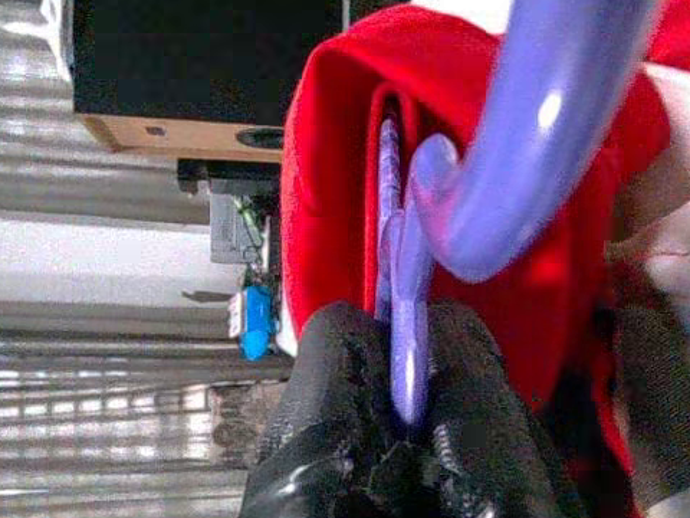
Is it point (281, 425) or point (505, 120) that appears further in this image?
point (281, 425)

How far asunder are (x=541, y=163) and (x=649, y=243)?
0.138 meters

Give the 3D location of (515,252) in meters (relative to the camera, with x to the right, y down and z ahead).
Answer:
(0.014, -0.001, 0.049)

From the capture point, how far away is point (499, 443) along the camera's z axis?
0.060m

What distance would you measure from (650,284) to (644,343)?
0.66 inches

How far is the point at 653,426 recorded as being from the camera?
139 mm

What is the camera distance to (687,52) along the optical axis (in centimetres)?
19.7

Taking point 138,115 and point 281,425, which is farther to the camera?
point 138,115

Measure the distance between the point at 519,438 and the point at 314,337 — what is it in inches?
1.11

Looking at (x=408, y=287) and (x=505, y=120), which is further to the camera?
(x=408, y=287)

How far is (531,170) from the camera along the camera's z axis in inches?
1.60

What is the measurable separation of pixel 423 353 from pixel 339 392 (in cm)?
1.0

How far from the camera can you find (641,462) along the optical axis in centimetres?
13.9

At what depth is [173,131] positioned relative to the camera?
81.9cm

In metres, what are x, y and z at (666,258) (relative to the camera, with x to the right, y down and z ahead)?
(0.084, 0.000, 0.150)

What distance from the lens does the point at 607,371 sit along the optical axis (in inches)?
6.16

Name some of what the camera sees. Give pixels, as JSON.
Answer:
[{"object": "purple hanger", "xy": [521, 128]}]

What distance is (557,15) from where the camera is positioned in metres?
0.037
